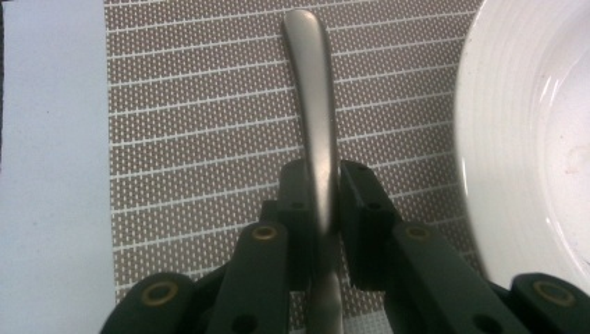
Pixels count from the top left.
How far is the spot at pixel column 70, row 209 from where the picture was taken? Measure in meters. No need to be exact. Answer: About 0.11 m.
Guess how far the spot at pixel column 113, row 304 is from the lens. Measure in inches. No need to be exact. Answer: About 4 in.
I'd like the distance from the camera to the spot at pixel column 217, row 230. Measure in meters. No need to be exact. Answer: About 0.11 m.
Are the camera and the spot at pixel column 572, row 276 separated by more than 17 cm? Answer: Nope.
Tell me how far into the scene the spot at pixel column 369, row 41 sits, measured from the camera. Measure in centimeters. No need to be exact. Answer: About 13 cm.
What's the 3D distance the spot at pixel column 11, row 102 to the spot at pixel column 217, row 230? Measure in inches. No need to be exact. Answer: About 4 in.
